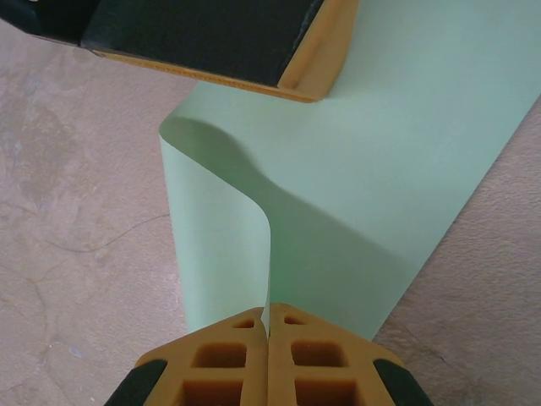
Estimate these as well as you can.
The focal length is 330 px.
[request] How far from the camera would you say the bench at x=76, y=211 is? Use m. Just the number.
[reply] 0.149
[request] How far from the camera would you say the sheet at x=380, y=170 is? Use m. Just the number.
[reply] 0.097
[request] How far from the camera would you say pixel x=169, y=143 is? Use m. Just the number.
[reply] 0.125
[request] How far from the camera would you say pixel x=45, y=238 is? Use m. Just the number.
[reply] 0.155
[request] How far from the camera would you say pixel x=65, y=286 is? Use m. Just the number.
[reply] 0.147
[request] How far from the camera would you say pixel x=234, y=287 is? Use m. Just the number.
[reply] 0.111
